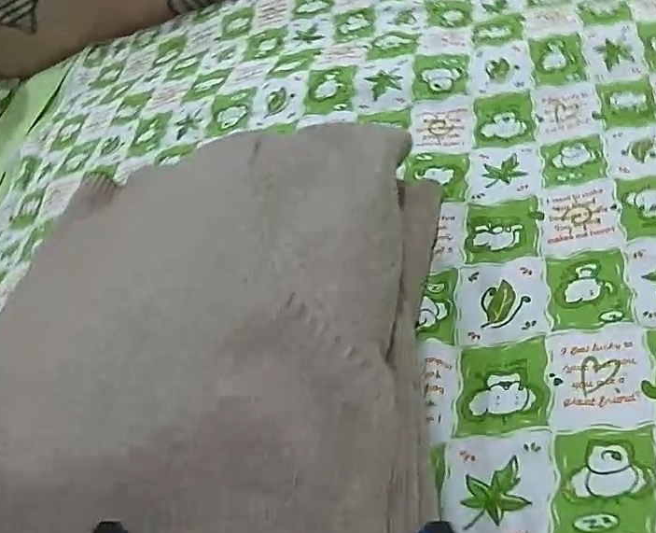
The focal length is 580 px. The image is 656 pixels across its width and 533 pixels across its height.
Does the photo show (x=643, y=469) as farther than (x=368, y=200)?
No

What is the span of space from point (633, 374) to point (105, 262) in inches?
9.46

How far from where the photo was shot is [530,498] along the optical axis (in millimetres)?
177

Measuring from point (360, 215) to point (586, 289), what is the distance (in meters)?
0.104

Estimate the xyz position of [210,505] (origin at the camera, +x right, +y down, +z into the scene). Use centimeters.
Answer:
(-3.9, 8.0, 17.9)

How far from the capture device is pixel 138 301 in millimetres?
246

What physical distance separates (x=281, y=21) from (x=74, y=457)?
425mm

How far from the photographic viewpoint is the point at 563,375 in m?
0.207

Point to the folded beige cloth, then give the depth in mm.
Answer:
[203,413], 201 mm

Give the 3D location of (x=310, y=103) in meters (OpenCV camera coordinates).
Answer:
(-0.011, -0.118, 0.404)

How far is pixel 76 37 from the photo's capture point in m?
0.626

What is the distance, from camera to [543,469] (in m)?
0.183

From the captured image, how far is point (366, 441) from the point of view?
184mm

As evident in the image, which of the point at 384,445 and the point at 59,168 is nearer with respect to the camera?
the point at 384,445

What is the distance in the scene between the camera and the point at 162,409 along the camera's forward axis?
204 millimetres

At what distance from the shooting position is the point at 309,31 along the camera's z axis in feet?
1.547

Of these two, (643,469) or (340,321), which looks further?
(340,321)

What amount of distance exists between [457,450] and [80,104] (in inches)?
20.48
